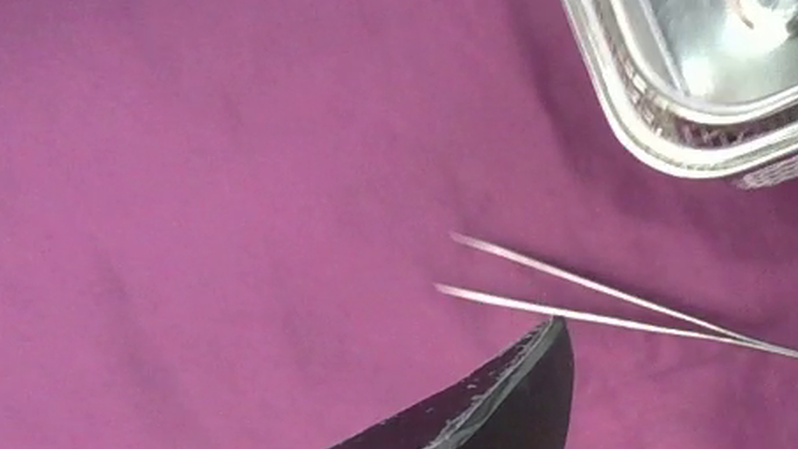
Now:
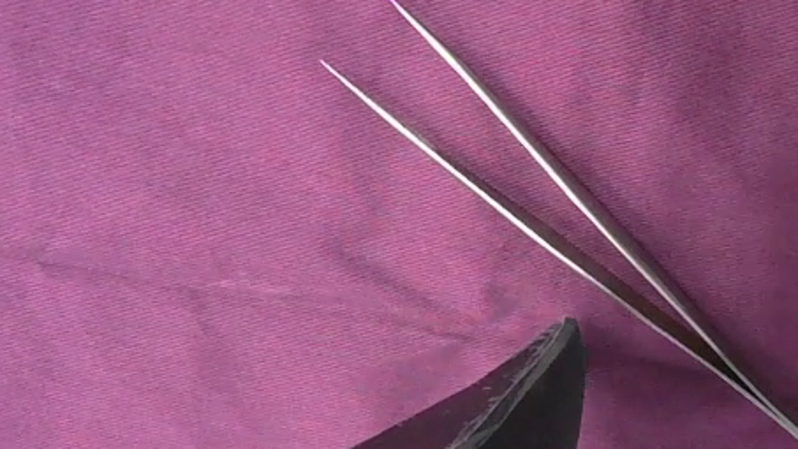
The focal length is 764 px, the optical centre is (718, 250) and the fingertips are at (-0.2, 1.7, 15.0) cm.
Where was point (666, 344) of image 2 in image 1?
[687, 342]
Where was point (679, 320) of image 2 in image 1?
[687, 324]
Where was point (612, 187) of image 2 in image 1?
[611, 271]
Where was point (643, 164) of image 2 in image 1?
[618, 248]
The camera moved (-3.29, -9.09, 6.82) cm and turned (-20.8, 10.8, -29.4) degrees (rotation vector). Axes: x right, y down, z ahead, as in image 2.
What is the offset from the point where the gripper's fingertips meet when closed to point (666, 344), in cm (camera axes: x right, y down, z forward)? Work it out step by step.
Match in image 1: (687, 342)
Lens distortion: small
Corrected for the turn = (687, 342) rotated by (20.8, -10.8, 29.4) degrees = (571, 3)
Parallax in y = 3 - 344 = -341 px
Pixels from centre = 3 - 250 = -247 px
Depth = (focal length * move down - pixels from centre * move ahead) / parallax = (764 * (-9.09) - (-247) * 6.82) / (-341) = (-6944.76 - (-1684.54)) / (-341) = -5260.22 / (-341) = 15.4 cm
Right of the camera = (x - centre x) * depth / focal length = (666 - 718) * 15.4 / 764 = -1.0 cm
Down from the camera = (y - centre y) * depth / focal length = (344 - 250) * 15.4 / 764 = 1.9 cm
Offset = (right, down, depth) - fingertips = (-1.0, 1.9, 15.4) - (-0.2, 1.7, 15.0) = (-0.8, 0.2, 0.4) cm
Between the fingers? yes
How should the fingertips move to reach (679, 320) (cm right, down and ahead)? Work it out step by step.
Match in image 1: (687, 324)
Lens distortion: small
Corrected for the turn = (687, 324) rotated by (20.8, -10.8, 29.4) degrees = (580, -14)
Parallax in y = -14 - 320 = -334 px
Pixels from centre = -14 - 250 = -264 px
Depth = (focal length * move down - pixels from centre * move ahead) / parallax = (764 * (-9.09) - (-264) * 6.82) / (-334) = (-6944.76 - (-1800.48)) / (-334) = -5144.28 / (-334) = 15.4 cm
Right of the camera = (x - centre x) * depth / focal length = (679 - 718) * 15.4 / 764 = -0.8 cm
Down from the camera = (y - centre y) * depth / focal length = (320 - 250) * 15.4 / 764 = 1.4 cm
Offset = (right, down, depth) - fingertips = (-0.8, 1.4, 15.4) - (-0.2, 1.7, 15.0) = (-0.6, -0.3, 0.4) cm
Between the fingers? yes
